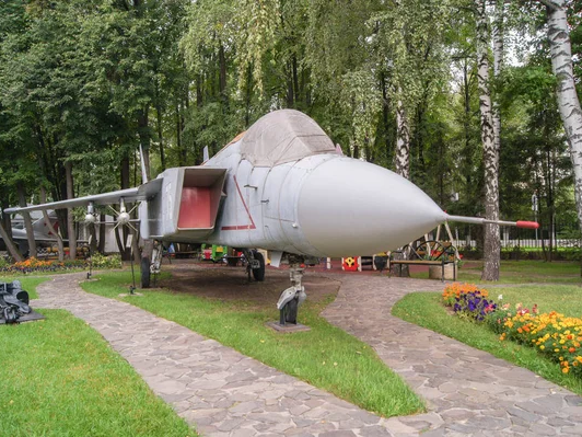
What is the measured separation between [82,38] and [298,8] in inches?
317

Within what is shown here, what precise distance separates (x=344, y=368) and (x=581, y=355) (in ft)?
8.28

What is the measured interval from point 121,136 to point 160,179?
11193 millimetres

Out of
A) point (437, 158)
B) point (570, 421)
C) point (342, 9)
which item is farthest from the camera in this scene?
point (437, 158)

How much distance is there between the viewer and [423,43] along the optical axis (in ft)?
38.1

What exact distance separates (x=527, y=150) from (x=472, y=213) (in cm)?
381

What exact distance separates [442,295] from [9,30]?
20635 mm

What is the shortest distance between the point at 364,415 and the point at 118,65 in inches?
656

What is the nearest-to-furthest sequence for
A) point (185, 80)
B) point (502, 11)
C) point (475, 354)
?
point (475, 354)
point (502, 11)
point (185, 80)

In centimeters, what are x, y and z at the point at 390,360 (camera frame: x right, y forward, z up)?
(119, 543, -171)

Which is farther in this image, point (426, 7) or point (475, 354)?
point (426, 7)

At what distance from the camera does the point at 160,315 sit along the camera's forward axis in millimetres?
8160

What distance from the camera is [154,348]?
6.05 m

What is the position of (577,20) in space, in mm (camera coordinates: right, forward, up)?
(8119, 12767, 5619)

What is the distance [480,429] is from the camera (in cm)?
362

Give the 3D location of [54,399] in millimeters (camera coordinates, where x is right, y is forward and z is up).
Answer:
(-2164, 4180, -1650)

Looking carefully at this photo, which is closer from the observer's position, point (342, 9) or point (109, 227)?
point (342, 9)

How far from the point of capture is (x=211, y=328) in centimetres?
704

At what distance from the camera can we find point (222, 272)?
54.6ft

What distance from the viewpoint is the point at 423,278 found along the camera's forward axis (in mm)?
13926

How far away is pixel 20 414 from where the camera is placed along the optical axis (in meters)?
3.86

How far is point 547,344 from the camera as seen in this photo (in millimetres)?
5300

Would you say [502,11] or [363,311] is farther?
[502,11]
